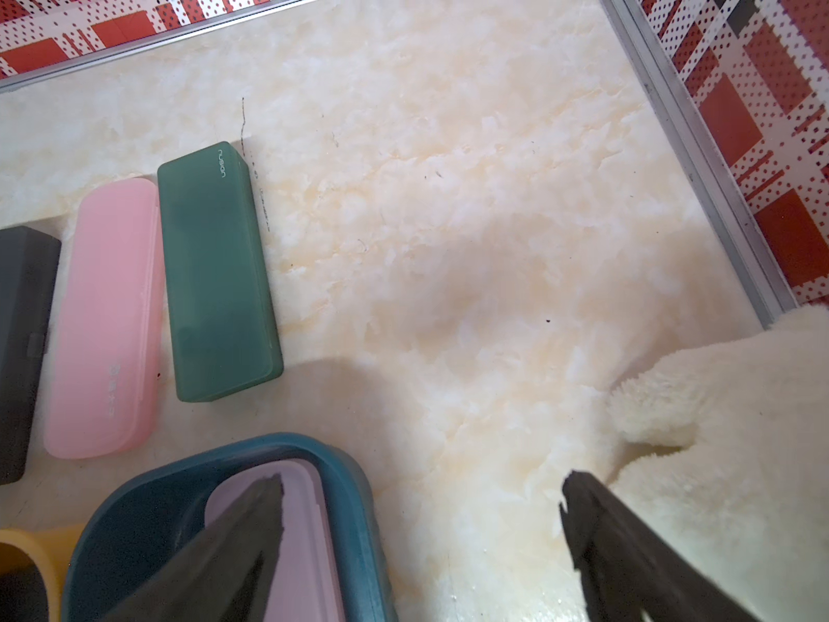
(1) To find the blue tub seen at (151, 517) in a copy of this photo rotated 180 degrees, should you look on the left or right?
Solution: right
(2) When adding a border on one side to centre the blue tub seen at (151, 517), which side gets the border, left or right?
Solution: left
